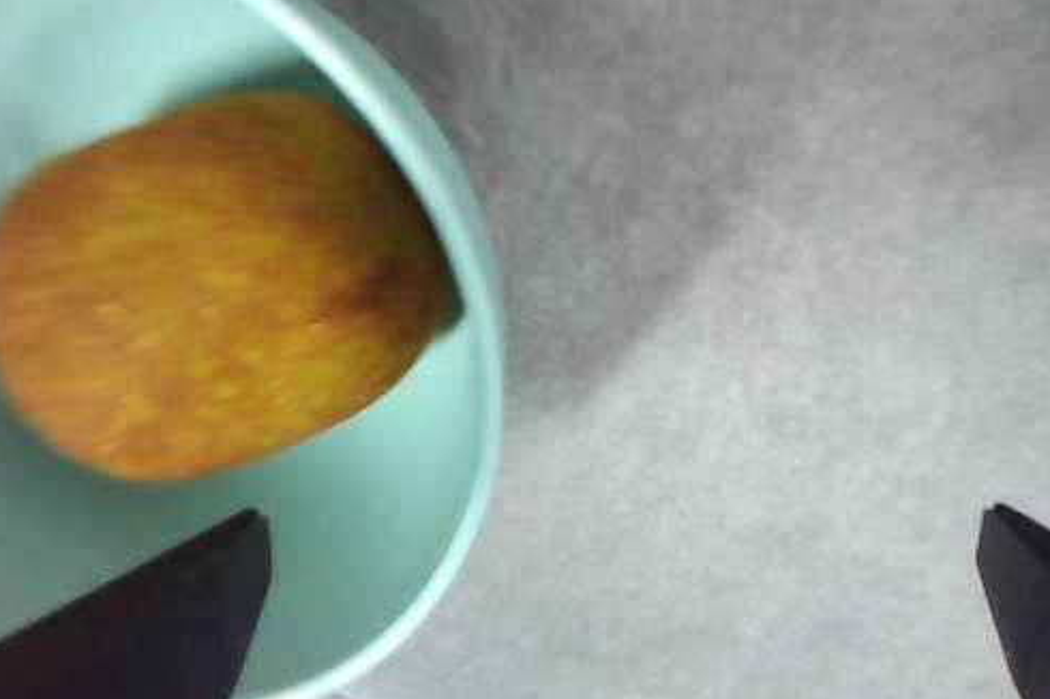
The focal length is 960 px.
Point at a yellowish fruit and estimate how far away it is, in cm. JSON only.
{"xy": [213, 290], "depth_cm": 13.6}
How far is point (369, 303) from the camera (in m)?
0.141
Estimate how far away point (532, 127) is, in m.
0.168
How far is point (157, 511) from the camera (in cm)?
17.5
